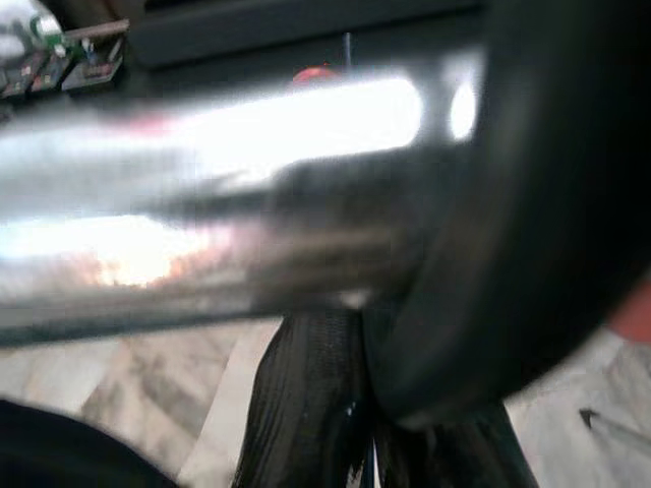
1. What is the distance between the camera and point (203, 467)?
~83.7 cm
2. how far is point (411, 363) from point (215, 388) in real life
~98.1 cm
3. Estimate how far from the lens point (411, 363) is.
~6.1 cm
4. Give me the range from the camera to point (215, 388).
~95.0 cm
5. Can you tell how far point (368, 324) is from the camera?
~7.1 cm
